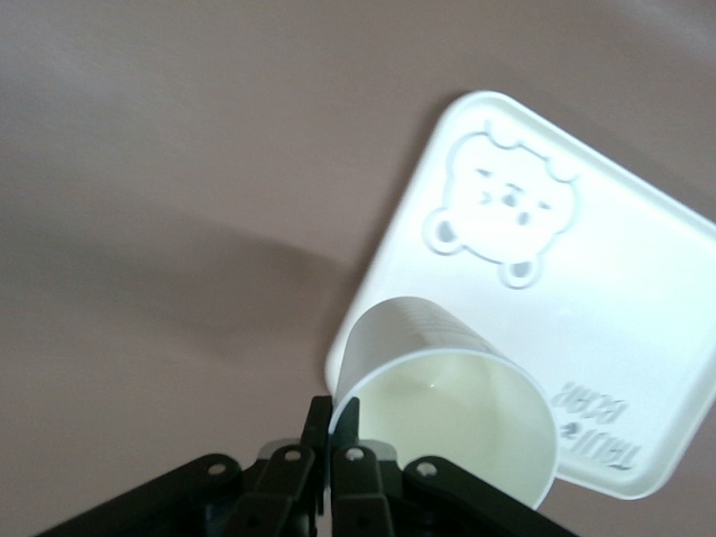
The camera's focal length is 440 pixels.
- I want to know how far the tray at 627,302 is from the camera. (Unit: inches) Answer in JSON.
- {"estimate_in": 12.6}
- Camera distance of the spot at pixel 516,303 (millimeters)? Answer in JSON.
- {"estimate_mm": 302}
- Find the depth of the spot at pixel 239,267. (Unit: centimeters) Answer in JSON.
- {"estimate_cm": 26.3}
